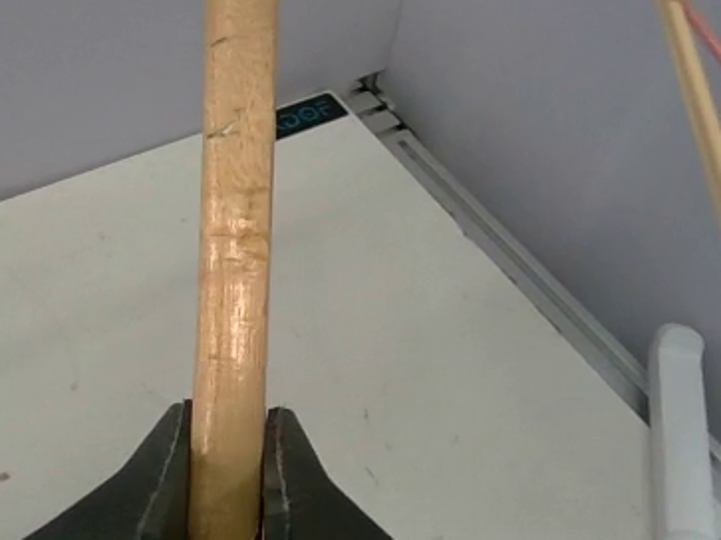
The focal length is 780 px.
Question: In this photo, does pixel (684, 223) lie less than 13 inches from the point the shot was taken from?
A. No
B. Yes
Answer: A

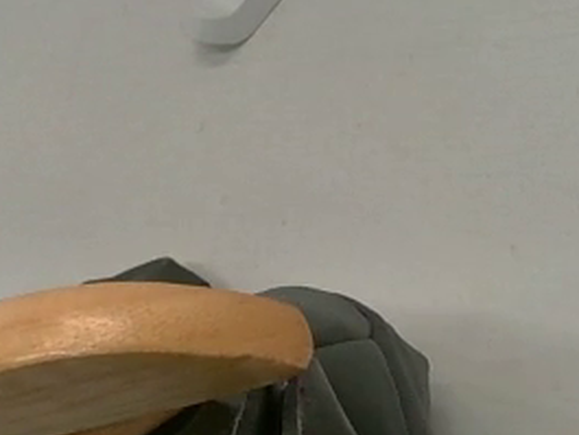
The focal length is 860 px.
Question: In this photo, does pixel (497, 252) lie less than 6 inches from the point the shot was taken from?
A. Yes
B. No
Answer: B

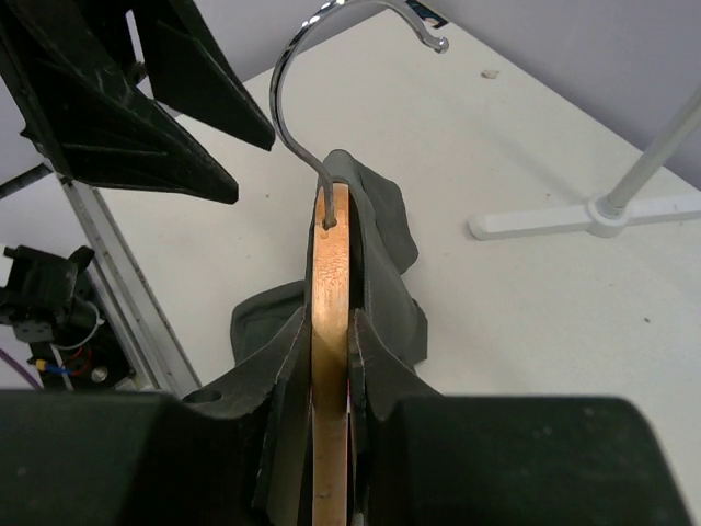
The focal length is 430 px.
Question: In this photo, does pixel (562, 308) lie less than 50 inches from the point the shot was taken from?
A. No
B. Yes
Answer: B

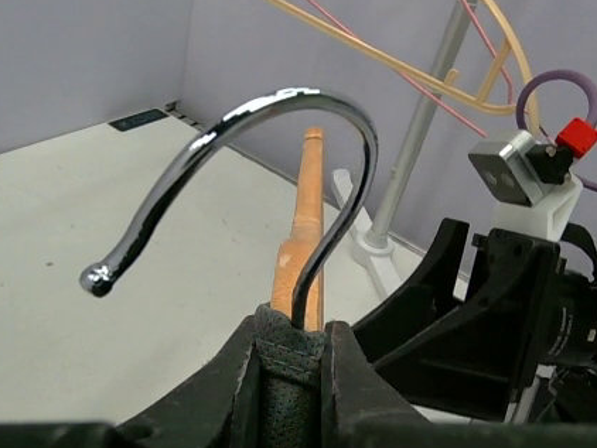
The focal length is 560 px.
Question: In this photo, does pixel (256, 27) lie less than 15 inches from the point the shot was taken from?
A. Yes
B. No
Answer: B

